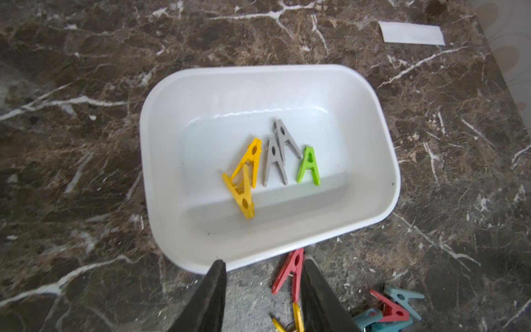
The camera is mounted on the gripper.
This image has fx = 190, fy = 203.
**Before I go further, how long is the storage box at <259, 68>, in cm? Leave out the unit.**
24.5

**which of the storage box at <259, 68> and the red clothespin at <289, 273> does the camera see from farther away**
red clothespin

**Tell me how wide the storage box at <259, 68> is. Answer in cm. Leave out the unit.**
16.3

